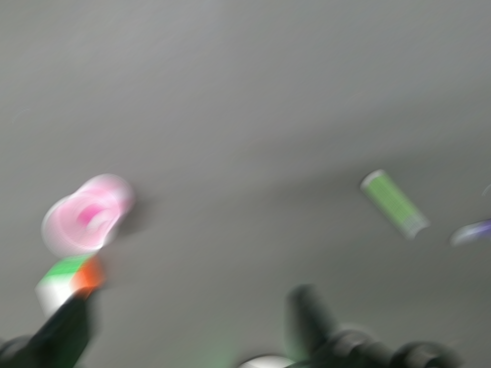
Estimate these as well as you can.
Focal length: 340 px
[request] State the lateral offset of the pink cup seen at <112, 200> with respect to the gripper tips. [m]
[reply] 0.149 m to the left
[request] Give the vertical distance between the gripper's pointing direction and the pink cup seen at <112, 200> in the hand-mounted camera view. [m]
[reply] 0.004 m up
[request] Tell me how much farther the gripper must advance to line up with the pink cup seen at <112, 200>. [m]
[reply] 0.365 m
